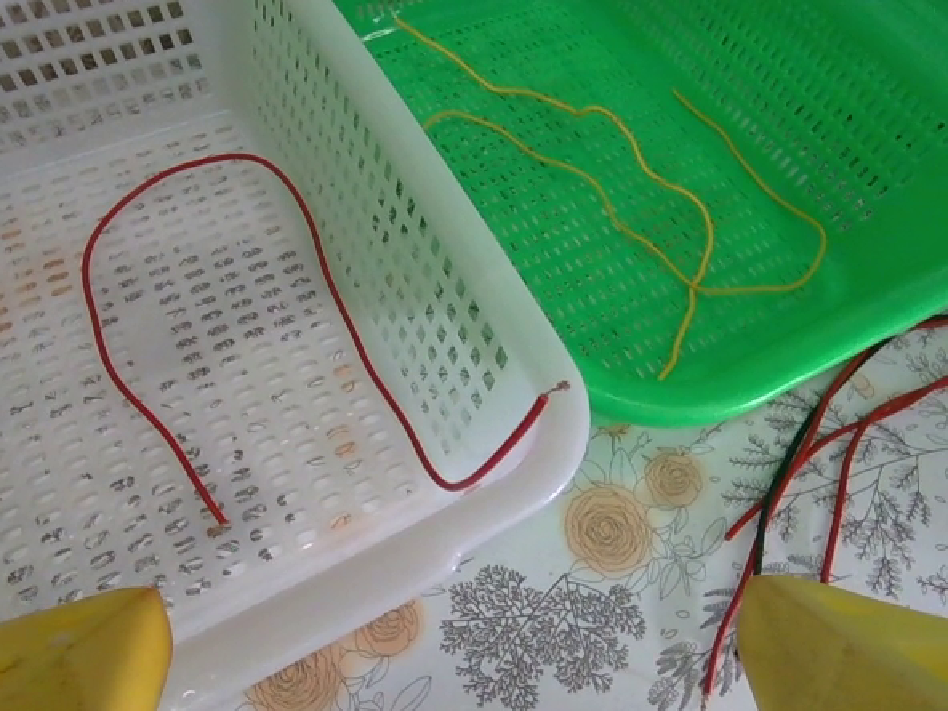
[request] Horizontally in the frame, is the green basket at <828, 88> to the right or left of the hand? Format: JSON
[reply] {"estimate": "right"}
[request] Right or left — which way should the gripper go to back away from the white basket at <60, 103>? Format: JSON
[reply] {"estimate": "right"}
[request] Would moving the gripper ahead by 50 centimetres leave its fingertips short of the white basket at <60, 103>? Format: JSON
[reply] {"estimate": false}
